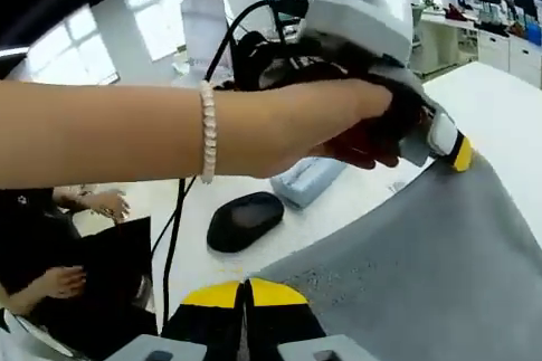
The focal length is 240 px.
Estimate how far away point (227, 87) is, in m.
0.45
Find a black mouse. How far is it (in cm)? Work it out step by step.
Location: (240, 221)
Opposite edges: (209, 246), (275, 196)
Size in the image = √((275 - 209)² + (246 - 196)²) = 83 px
Real size ≈ 10.2 cm
Depth = focal length × real size / size in the image = 240 × 10.2 / 83 = 29.5 cm
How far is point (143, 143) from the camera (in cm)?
10.4
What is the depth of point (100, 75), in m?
3.56
